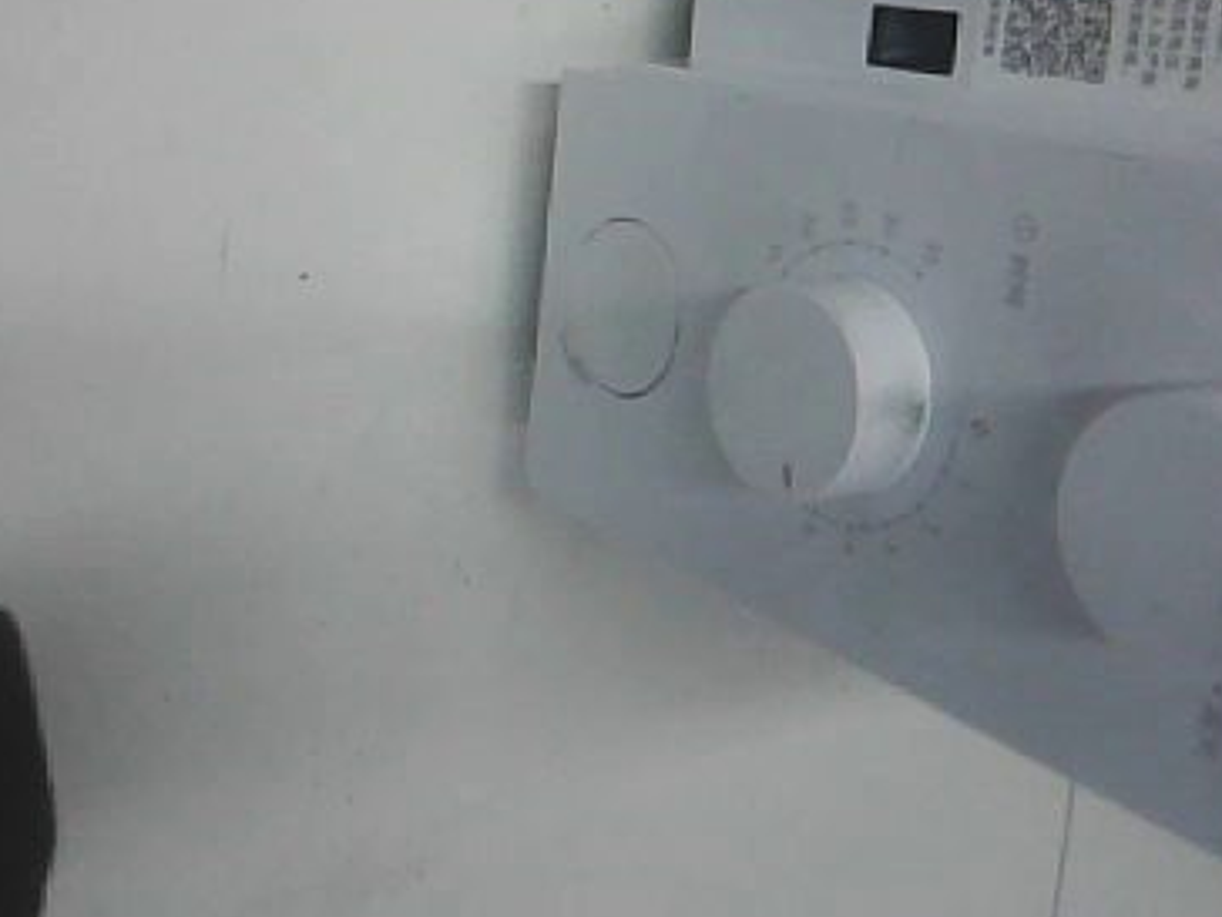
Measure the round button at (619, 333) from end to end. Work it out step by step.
True span: about 3.4 cm
Opposite edges: (619, 220), (619, 398)
Span in the image = 398 - 220 = 178 px
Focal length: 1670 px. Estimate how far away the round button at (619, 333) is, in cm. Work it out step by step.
Depth = focal length * true span / span in the image = 1670 * 3.4 / 178 = 31.9 cm
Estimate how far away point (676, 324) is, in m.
0.305
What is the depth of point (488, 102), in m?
0.353
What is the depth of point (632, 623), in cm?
41.5
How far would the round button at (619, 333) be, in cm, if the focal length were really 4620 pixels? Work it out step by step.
Depth = focal length * true span / span in the image = 4620 * 3.4 / 178 = 88.2 cm
